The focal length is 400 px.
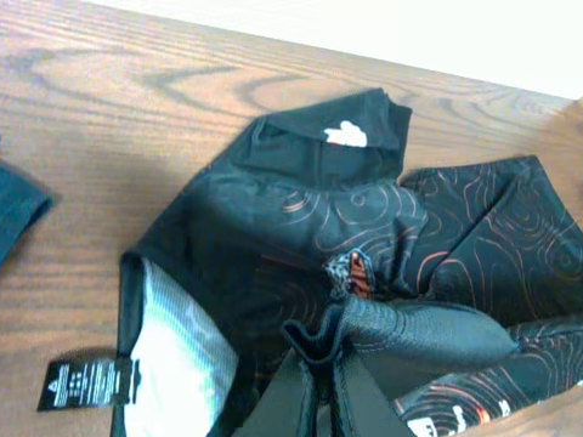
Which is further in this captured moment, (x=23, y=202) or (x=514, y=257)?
(x=514, y=257)

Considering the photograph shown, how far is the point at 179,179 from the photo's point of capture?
368 millimetres

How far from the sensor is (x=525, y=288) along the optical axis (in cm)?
48.4

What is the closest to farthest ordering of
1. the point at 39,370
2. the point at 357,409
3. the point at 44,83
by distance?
1. the point at 357,409
2. the point at 39,370
3. the point at 44,83

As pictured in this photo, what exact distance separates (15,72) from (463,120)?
1.873 ft

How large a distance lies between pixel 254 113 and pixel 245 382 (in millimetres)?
278

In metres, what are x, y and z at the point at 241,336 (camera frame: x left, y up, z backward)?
(0.040, -0.095, -0.322)

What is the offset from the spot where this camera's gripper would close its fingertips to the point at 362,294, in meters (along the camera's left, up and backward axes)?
(-0.064, -0.041, -0.291)

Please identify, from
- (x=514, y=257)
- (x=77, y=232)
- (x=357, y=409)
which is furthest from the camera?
(x=514, y=257)

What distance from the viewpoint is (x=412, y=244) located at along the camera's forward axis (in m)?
0.432

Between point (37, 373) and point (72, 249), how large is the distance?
0.087 meters

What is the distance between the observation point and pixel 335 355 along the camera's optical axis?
0.267ft

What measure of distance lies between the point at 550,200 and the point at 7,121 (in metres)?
0.688

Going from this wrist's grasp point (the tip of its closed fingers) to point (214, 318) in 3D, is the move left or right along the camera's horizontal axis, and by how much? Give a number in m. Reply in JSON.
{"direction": "left", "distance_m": 0.068}

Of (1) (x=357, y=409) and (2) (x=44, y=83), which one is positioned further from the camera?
(2) (x=44, y=83)

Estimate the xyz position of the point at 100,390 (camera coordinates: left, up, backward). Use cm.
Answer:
(12.7, -11.4, -27.1)

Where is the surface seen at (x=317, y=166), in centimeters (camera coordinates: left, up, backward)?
(-3.0, 5.7, -43.9)

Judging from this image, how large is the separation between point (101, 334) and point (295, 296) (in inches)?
6.08

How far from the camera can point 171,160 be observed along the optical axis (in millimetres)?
373

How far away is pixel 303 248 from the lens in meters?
0.383

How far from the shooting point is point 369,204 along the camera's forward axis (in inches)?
17.51

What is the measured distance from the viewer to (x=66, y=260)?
0.990 feet

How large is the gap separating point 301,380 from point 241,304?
0.889 feet

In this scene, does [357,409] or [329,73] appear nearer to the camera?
[357,409]

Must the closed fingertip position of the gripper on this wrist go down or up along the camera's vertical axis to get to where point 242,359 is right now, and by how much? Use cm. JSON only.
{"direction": "down", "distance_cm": 7.8}

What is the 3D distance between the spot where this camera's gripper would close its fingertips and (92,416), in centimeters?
23.7

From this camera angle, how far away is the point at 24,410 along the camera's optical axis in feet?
0.833
